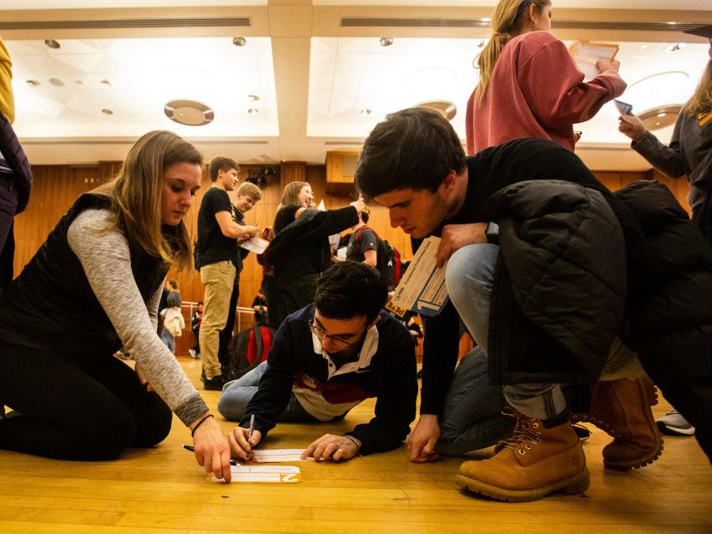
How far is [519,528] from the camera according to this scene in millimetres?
787

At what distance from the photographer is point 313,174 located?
290 inches

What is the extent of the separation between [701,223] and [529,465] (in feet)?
3.14

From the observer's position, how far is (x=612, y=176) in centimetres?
764

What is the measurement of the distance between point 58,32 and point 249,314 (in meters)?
4.15

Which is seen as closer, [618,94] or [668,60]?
[618,94]

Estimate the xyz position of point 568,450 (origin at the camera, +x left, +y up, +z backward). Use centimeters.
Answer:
(-42, -36, -96)

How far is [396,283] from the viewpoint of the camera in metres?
3.75

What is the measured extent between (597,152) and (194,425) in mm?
7108

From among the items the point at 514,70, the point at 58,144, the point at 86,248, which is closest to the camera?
the point at 86,248

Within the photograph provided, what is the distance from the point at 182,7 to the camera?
12.1ft

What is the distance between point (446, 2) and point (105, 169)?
18.9 ft

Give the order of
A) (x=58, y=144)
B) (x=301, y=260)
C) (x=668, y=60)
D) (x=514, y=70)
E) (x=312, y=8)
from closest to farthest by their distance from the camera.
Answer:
(x=514, y=70) → (x=301, y=260) → (x=312, y=8) → (x=668, y=60) → (x=58, y=144)

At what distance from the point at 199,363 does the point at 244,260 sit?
2218mm

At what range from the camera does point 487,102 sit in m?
1.51

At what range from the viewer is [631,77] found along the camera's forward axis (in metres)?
5.08

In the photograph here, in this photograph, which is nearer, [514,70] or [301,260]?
[514,70]

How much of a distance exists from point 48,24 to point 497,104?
4.05 m

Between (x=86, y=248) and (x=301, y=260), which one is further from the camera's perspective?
(x=301, y=260)

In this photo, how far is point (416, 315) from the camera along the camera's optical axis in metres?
4.91

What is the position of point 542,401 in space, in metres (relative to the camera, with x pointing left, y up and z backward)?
(-0.36, -0.26, -0.94)

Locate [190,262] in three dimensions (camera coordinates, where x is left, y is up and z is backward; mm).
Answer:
(508, 14, -1479)

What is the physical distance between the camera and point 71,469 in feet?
3.58
